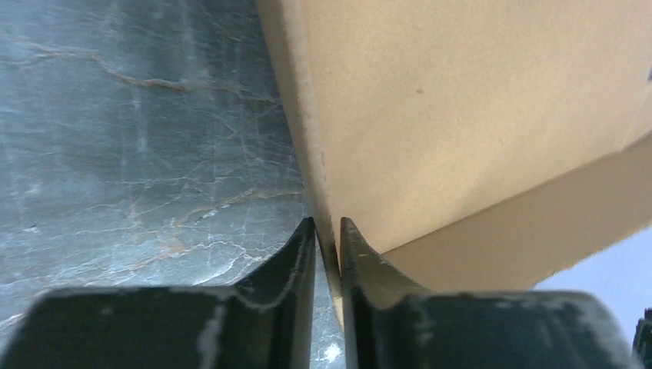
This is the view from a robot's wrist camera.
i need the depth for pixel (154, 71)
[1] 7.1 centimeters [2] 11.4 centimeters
2
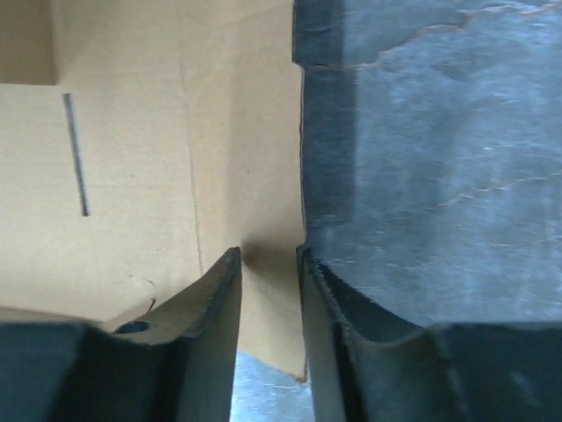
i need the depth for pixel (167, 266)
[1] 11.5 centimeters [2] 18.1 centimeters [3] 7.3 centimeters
2
